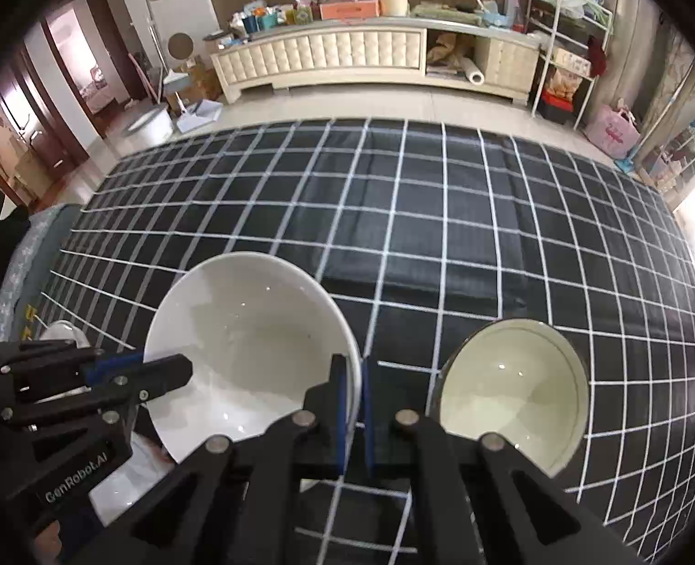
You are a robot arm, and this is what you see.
Prompt: Looking at this photo, is the surface at x=577, y=231 or the large white bowl at x=246, y=341 farther from where the picture was taken? Not visible? Then just say NOT_FOUND.
Response: The surface at x=577, y=231

Prompt: Give the pixel coordinates of a checked tablecloth. Not visible? Then just say NOT_FOUND.
Response: x=443, y=217

